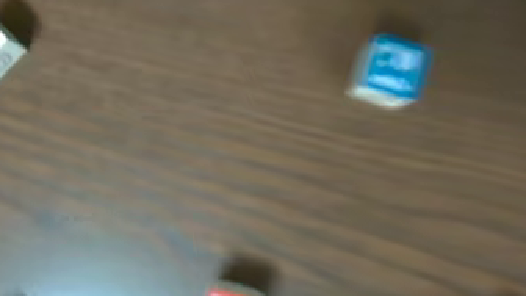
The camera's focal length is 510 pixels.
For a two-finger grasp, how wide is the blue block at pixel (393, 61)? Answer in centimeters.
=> For the blue block at pixel (393, 61), the width is 3.6 cm.
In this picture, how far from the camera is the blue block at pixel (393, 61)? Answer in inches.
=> Relative to the camera, the blue block at pixel (393, 61) sits at a depth of 10.8 in.
